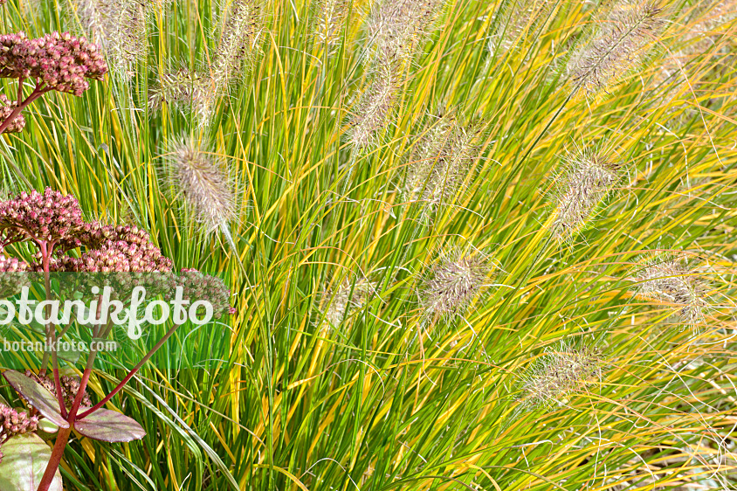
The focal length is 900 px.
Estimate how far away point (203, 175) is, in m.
0.630
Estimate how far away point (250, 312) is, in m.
0.709
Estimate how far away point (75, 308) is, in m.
0.567
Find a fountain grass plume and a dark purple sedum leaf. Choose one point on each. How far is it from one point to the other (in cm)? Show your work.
Fountain grass plume: at (228, 57), depth: about 69.4 cm
Dark purple sedum leaf: at (109, 426), depth: about 55.0 cm
Difference across the image: about 25.2 cm
Depth difference = 69.4 - 55.0 = 14.4 cm
Distance = sqrt(difference across the image^2 + depth difference^2) = sqrt(25.2^2 + 14.4^2) = 29.0 cm
